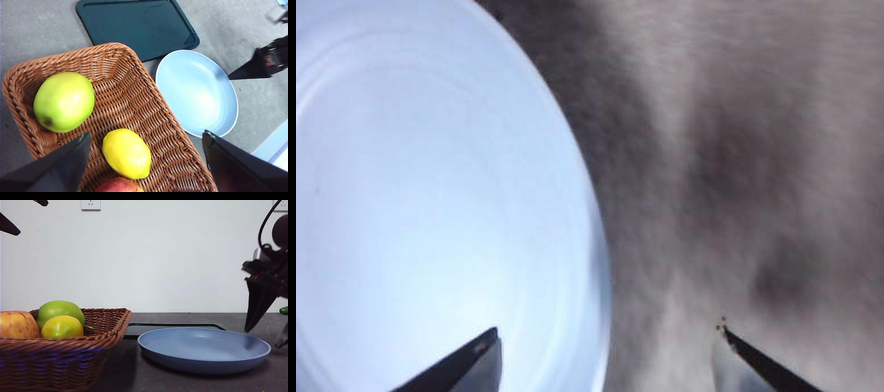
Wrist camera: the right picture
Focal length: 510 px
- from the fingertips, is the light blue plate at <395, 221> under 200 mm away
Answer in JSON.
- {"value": true}
